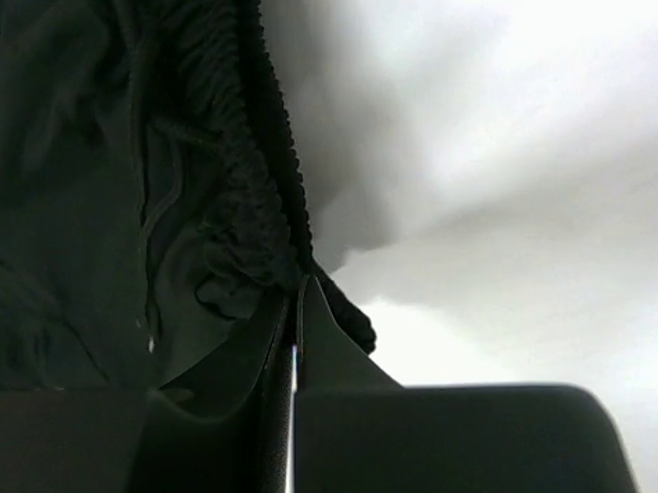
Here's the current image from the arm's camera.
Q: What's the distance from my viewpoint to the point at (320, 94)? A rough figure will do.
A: around 172 mm
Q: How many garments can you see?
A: Just one
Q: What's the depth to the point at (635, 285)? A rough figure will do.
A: around 149 mm
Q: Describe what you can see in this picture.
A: A dark gripper at the bottom of the view is at the edge of a black garment with a gathered elastic band and a drawstring, lying on a white surface.
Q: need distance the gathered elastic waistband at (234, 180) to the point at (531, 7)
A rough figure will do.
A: around 96 mm
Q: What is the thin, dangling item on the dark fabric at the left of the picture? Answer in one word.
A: Drawstring
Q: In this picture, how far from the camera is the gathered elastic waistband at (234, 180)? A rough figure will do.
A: around 170 mm
